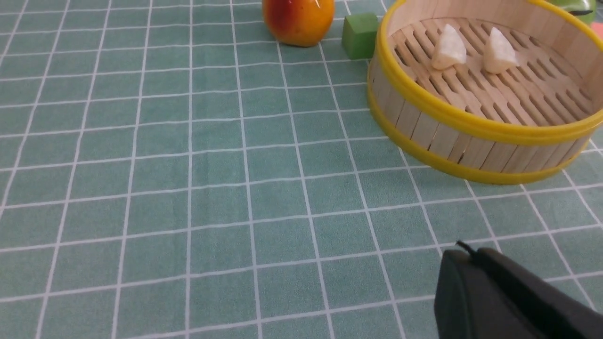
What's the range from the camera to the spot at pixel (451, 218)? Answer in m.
0.360

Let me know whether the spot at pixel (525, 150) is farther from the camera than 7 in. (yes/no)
yes

